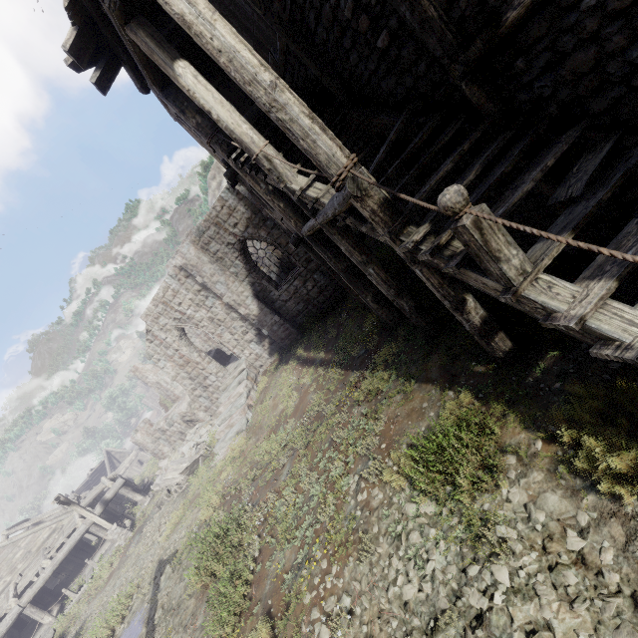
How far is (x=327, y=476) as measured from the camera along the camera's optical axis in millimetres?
7105

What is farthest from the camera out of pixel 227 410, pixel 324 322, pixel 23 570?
pixel 23 570

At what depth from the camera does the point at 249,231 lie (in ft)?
50.3

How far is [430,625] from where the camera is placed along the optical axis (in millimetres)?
3559

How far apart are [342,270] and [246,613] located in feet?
26.1

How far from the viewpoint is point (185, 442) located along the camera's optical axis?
812 inches

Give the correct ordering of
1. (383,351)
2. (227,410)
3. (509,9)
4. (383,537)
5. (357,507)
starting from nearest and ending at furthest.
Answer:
(509,9) → (383,537) → (357,507) → (383,351) → (227,410)

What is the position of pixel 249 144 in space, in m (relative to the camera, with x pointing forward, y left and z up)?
(6.15, 1.34, 3.37)

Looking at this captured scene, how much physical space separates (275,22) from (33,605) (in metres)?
28.7

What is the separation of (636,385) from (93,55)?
10875mm

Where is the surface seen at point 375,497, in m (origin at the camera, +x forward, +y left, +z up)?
(5.49, -0.97, -3.08)

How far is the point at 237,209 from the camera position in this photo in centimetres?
1495

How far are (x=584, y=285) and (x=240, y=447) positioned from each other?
1416 centimetres

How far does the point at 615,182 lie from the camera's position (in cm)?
321

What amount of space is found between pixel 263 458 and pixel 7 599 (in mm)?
19457

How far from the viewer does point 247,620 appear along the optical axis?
5871 millimetres

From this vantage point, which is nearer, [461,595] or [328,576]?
[461,595]

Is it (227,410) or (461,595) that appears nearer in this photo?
(461,595)

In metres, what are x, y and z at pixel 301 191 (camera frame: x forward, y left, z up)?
(5.92, 0.32, 2.36)

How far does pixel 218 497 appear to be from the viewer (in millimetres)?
11359

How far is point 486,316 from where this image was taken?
4.88 metres

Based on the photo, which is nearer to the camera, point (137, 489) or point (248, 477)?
point (248, 477)

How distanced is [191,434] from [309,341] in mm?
11414
